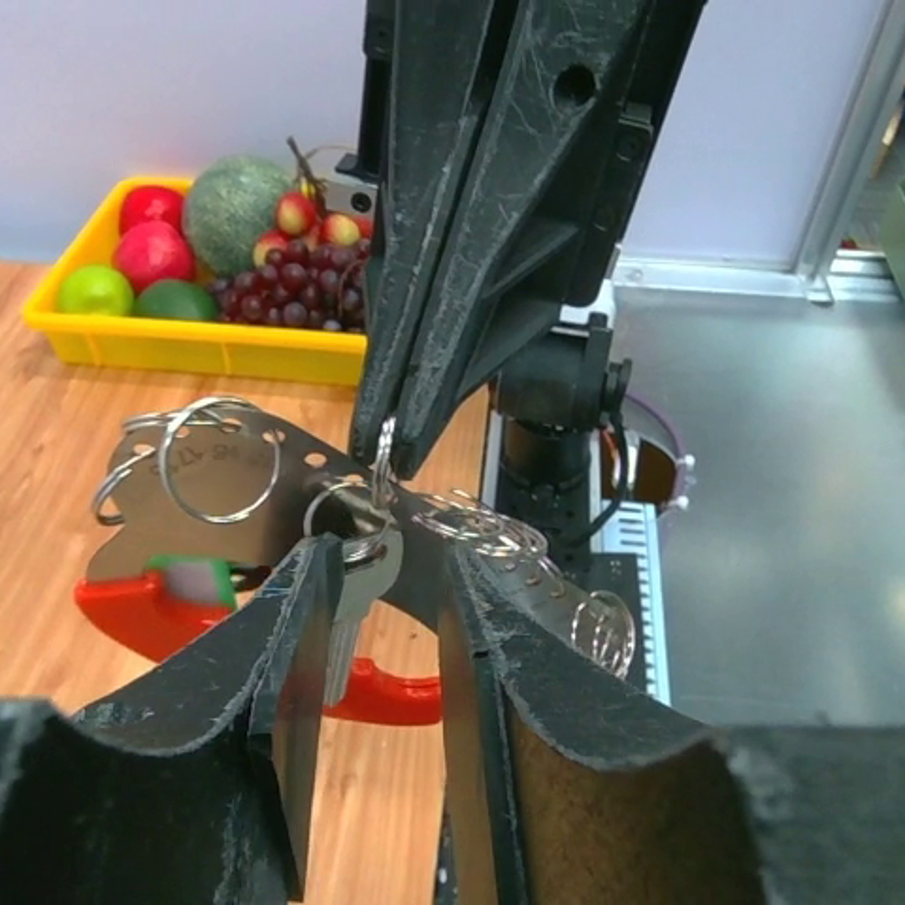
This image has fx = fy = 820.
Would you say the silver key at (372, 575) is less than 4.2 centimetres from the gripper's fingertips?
yes
